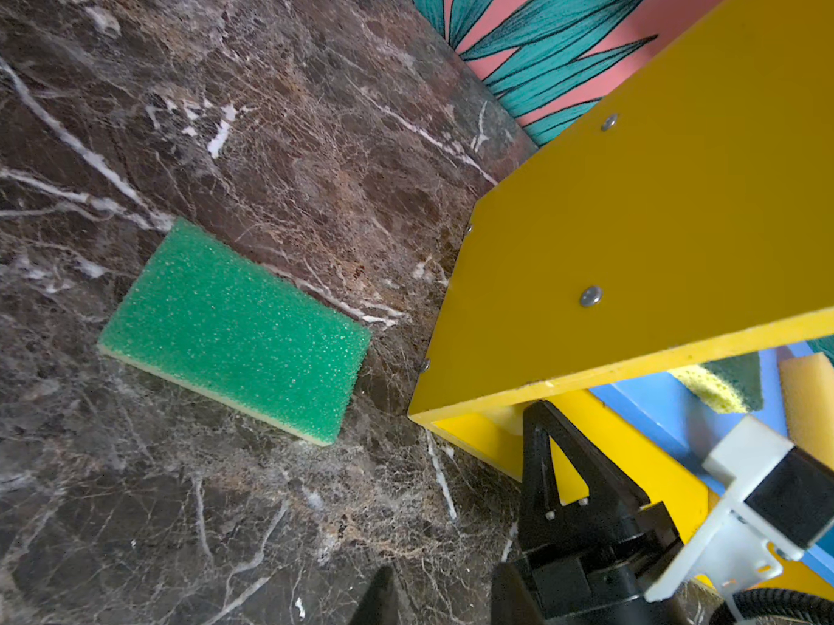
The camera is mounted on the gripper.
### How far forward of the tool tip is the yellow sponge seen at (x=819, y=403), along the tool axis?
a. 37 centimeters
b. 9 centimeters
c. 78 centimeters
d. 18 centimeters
d.

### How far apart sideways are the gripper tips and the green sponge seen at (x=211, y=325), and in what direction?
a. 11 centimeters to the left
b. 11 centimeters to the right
a.

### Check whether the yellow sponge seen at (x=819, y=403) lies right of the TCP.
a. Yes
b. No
a.

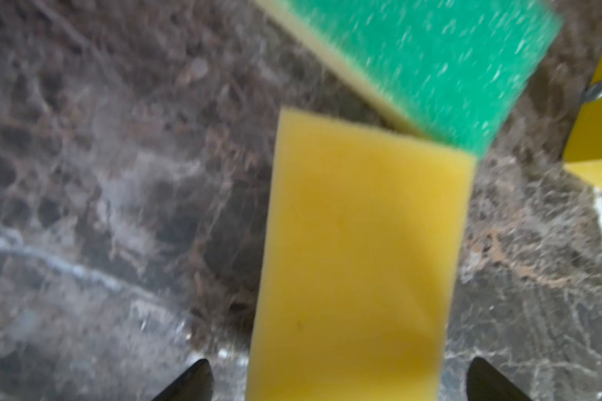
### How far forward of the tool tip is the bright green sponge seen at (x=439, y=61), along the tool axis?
5 centimeters

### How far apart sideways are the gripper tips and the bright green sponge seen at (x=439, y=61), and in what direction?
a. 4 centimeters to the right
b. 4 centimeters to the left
a.

